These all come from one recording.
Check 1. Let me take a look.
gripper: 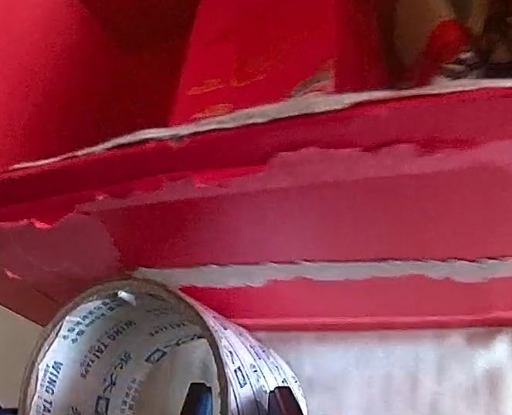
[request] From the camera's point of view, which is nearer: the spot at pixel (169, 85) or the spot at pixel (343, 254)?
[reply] The spot at pixel (343, 254).
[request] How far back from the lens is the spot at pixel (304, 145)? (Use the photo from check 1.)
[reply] 11.1 cm.
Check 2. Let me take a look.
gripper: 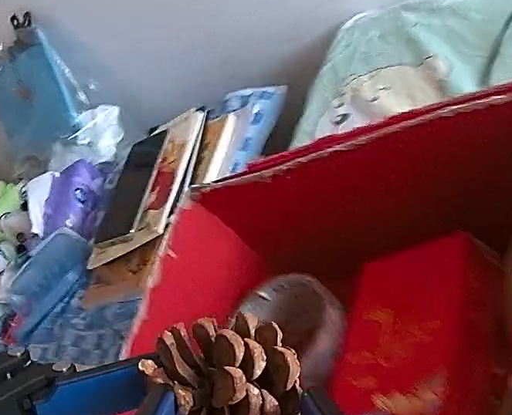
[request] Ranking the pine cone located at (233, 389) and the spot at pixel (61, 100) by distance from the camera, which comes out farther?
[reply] The spot at pixel (61, 100).
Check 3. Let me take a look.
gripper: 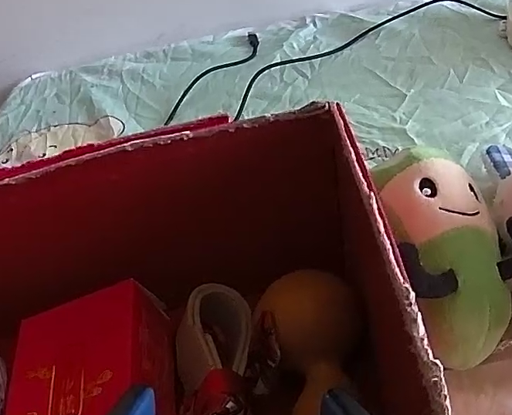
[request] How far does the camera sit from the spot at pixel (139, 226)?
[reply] 30.9 cm.
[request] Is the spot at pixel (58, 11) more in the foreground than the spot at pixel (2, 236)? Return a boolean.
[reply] False
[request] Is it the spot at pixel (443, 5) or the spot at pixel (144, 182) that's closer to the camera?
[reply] The spot at pixel (144, 182).
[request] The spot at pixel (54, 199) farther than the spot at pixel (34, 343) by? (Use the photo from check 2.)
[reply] 13.4 cm.
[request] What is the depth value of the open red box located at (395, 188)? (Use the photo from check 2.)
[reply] 33.6 cm.
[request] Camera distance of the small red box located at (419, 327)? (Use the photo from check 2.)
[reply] 30.2 cm.
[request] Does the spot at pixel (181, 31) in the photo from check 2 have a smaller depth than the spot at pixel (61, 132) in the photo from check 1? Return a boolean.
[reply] False
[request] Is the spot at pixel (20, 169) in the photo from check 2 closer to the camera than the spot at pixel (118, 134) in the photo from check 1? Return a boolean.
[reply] False
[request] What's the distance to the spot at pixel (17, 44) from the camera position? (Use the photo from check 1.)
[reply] 27.7 cm.
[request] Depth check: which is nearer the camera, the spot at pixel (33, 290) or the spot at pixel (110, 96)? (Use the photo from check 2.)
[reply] The spot at pixel (33, 290).
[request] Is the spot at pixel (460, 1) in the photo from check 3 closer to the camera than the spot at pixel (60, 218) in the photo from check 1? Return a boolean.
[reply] False
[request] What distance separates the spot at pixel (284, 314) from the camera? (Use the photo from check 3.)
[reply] 28.0 cm.
